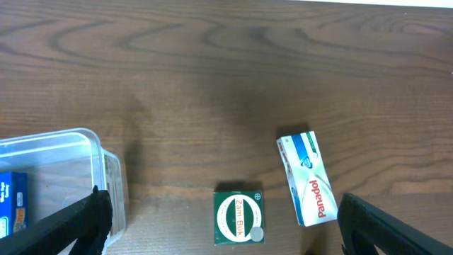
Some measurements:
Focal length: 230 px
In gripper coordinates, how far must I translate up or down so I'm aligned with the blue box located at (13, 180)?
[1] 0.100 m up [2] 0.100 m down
2
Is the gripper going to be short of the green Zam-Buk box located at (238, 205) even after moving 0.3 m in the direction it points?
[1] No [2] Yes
1
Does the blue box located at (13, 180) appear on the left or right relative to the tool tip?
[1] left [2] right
1
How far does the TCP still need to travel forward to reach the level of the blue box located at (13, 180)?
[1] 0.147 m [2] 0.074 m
1
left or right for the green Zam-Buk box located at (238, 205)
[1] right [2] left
1
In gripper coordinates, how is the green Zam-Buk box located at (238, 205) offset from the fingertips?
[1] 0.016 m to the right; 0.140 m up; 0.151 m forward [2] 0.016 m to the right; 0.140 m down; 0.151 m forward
2
